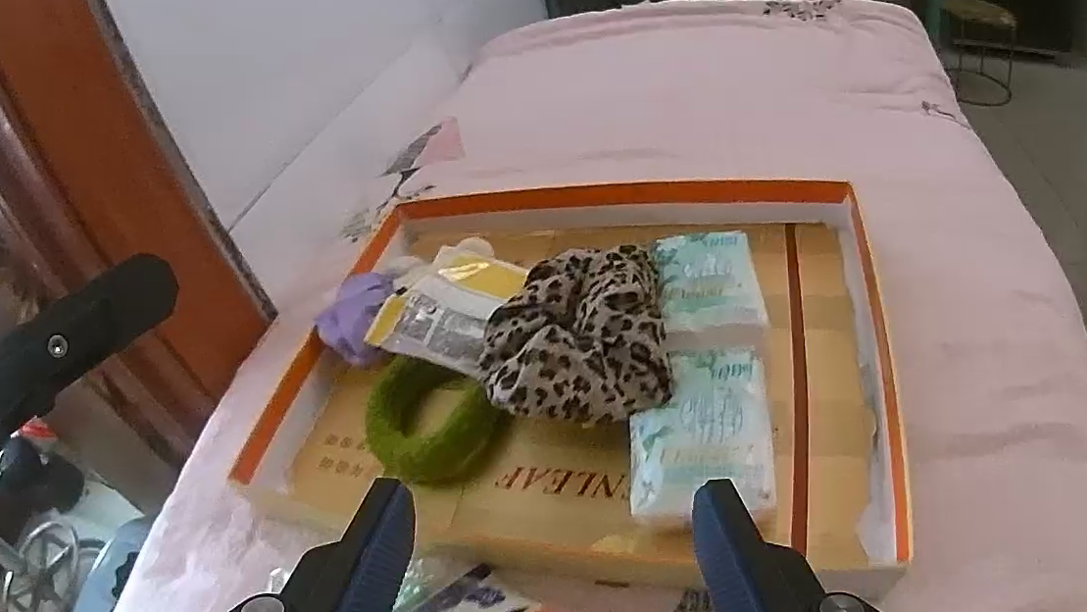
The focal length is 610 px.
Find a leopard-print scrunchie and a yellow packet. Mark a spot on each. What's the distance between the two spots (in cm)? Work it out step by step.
Leopard-print scrunchie: at (578, 339), depth ≈ 24.3 cm
Yellow packet: at (451, 300), depth ≈ 28.9 cm
Gap in the image plane ≈ 6.3 cm
Depth gap = 28.9 − 24.3 = 4.6 cm
Distance = √(gap in the image plane² + depth gap²) = √(6.3² + 4.6²) = 7.8 cm
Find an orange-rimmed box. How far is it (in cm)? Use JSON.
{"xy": [882, 369], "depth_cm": 23.5}
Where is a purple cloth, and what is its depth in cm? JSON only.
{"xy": [353, 310], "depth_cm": 31.0}
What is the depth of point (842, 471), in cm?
22.7
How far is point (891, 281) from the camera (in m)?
0.297
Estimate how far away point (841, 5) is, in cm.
57.5
